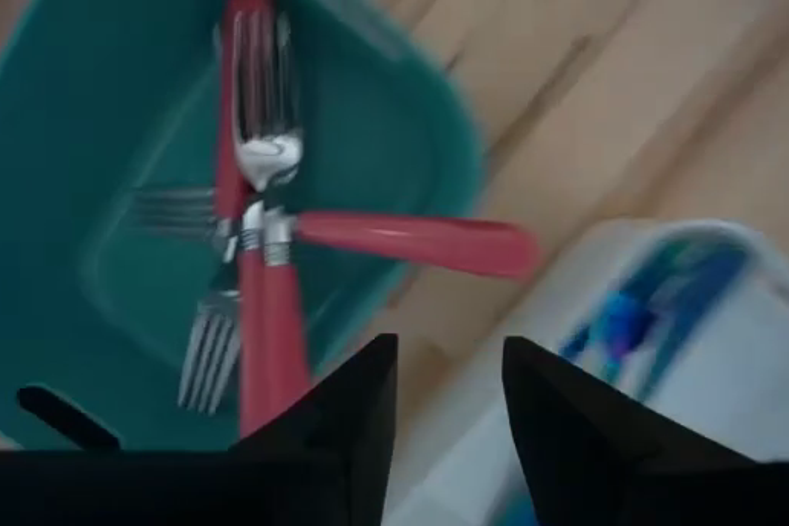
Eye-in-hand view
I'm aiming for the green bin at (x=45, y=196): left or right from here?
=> Left.
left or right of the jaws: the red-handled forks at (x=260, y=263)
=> Left.
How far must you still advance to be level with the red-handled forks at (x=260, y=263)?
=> About 10 cm.
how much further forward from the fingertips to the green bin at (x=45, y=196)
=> About 10 cm.
